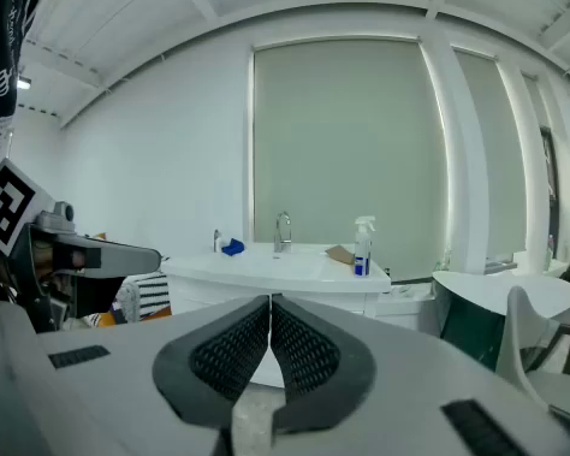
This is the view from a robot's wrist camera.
Question: Am I right that the point at (378, 59) is closer to the camera than the spray bottle at pixel (364, 244), or not? True or false?
Answer: False

Question: Which one is less deep in the scene, the cabinet at pixel (334, 300) or the point at (411, 249)?
Answer: The cabinet at pixel (334, 300)

Question: Is the point at (346, 274) nearer to the point the photo was taken from than the point at (239, 212)? True or false?
Answer: True

